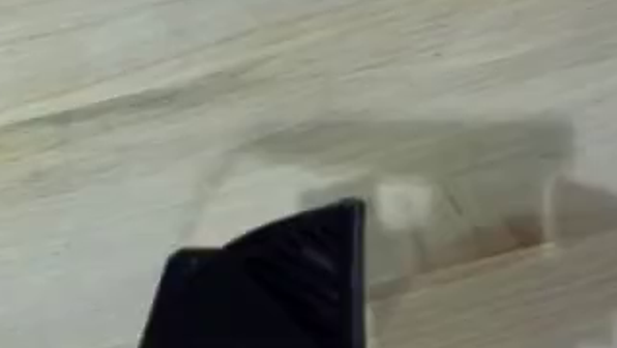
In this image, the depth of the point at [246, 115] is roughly 16.2 inches.
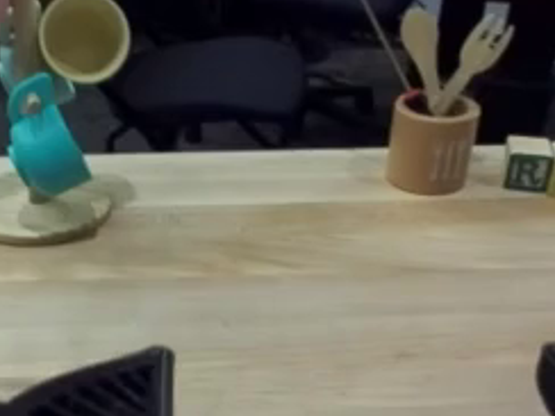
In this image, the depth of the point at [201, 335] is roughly 18.6 inches.
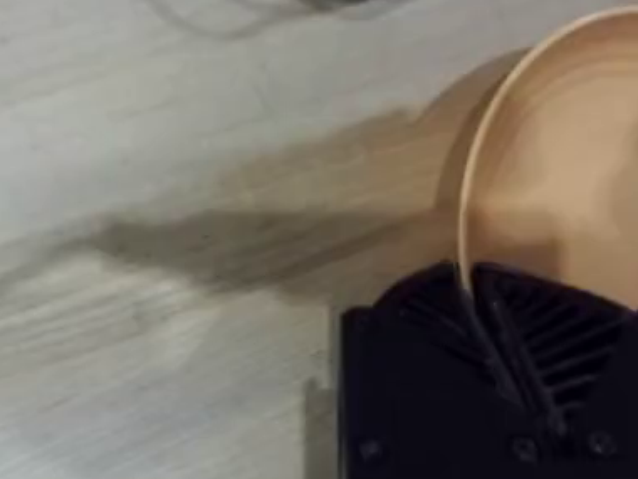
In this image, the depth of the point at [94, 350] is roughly 8.5 inches.
